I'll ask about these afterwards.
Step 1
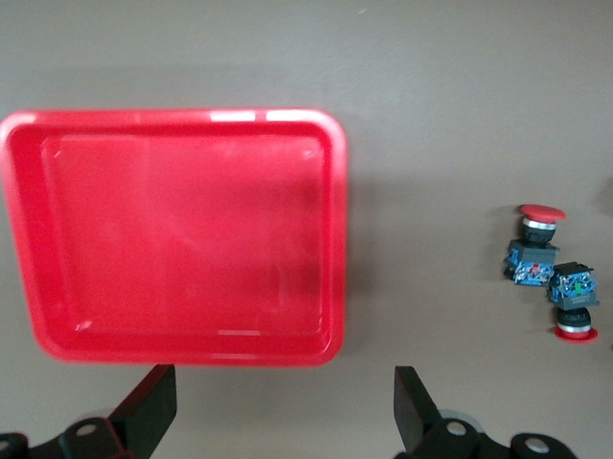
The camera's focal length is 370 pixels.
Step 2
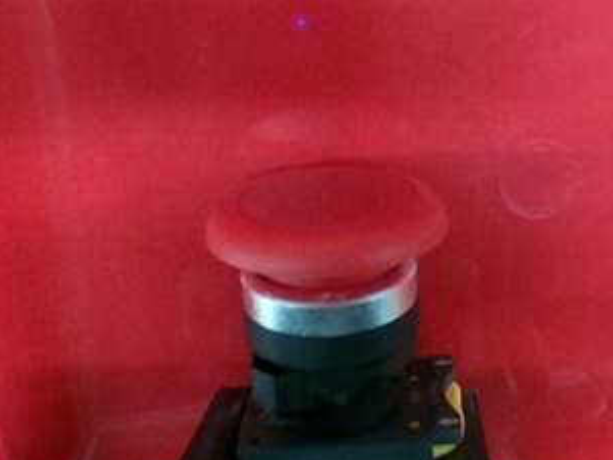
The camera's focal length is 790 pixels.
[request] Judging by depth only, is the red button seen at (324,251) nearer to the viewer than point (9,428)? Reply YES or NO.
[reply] YES.
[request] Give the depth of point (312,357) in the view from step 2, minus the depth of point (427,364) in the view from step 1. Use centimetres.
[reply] -29.9 centimeters.
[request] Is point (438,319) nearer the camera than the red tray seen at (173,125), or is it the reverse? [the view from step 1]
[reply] The red tray seen at (173,125).
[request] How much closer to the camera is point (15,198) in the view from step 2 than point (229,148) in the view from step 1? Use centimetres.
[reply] 21.9 centimeters.
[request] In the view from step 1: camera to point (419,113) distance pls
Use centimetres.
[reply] 36.0 centimeters.
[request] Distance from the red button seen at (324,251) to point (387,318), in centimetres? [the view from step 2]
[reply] 1.5 centimeters.
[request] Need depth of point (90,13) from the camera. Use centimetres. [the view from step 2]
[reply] 14.0 centimeters.
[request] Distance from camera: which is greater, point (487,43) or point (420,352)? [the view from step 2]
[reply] Point (420,352).
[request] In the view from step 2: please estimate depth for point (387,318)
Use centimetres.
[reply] 12.5 centimeters.
